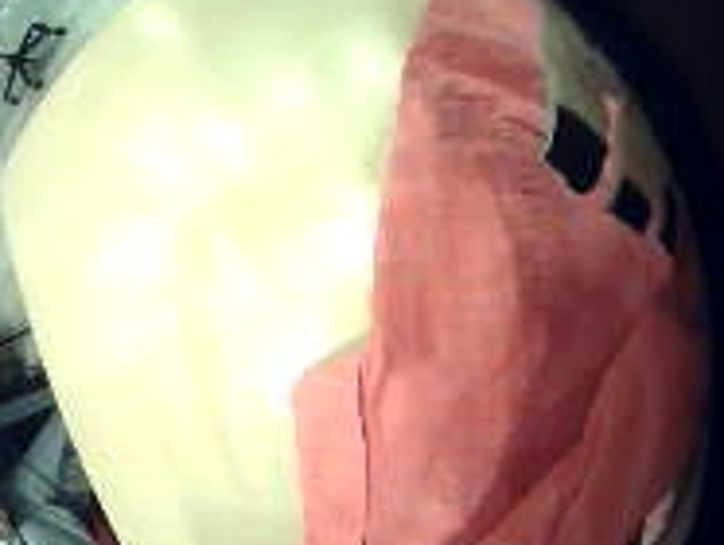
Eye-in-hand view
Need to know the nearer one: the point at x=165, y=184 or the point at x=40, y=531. the point at x=165, y=184
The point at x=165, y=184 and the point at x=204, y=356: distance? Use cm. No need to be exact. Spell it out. ten centimetres
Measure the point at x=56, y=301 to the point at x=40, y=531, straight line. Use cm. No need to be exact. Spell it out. ninety-five centimetres
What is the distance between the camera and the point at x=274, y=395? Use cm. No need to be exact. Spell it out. fourteen centimetres
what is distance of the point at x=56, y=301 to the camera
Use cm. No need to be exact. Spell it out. sixteen centimetres
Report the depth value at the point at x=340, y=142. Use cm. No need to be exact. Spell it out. fourteen centimetres
